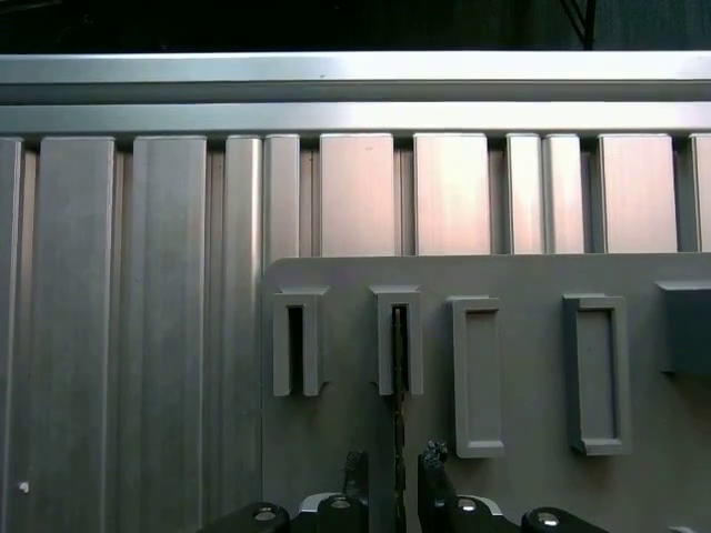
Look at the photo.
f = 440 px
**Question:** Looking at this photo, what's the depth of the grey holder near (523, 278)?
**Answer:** 6.9 in

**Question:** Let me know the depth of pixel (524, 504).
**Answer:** 6.6 in

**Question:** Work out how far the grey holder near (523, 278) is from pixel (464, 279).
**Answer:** 0.9 in

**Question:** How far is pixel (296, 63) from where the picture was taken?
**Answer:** 7.3 in

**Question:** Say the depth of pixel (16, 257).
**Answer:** 7.1 in

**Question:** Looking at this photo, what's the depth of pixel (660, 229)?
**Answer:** 7.2 in

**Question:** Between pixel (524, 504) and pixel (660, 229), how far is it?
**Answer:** 5.0 in

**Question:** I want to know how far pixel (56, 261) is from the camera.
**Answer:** 7.1 in

